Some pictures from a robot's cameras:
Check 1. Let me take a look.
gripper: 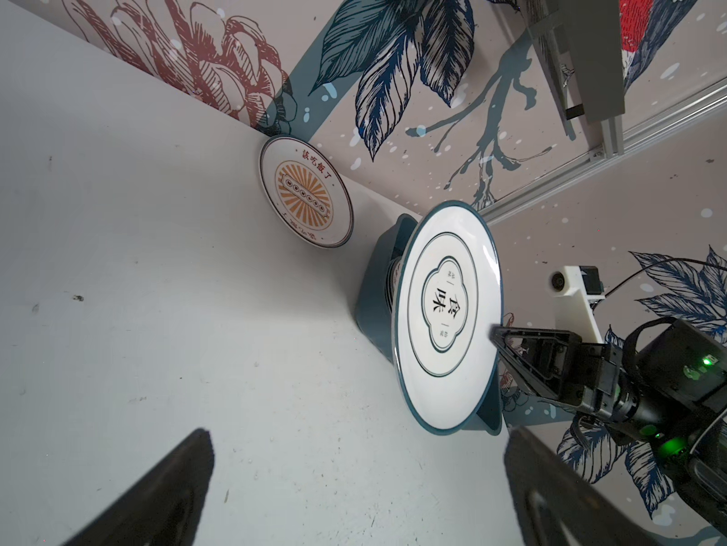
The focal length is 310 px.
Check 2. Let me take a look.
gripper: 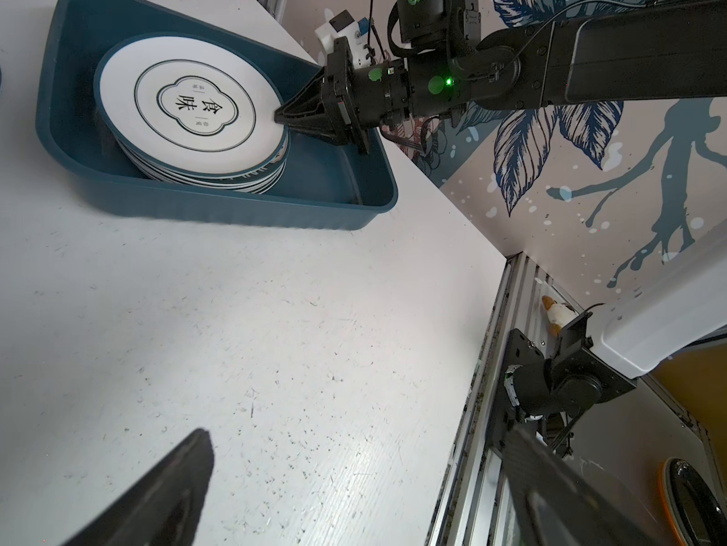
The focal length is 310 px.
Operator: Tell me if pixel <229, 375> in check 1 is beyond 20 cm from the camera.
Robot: yes
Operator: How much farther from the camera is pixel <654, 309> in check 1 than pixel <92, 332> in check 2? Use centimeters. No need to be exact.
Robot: 39 cm
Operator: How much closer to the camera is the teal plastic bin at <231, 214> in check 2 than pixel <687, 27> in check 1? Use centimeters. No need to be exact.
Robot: 16 cm
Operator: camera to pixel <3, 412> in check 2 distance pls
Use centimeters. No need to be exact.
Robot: about 20 cm
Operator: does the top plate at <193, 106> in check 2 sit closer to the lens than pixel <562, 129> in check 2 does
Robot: yes
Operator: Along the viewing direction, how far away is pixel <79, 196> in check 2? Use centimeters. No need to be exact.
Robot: about 28 cm
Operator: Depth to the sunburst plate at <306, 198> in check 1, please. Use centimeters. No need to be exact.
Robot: about 47 cm
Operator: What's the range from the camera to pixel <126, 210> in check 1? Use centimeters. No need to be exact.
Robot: about 28 cm
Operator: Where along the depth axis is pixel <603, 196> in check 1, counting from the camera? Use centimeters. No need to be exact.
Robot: about 71 cm
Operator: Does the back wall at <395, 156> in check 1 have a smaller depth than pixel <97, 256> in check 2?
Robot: no
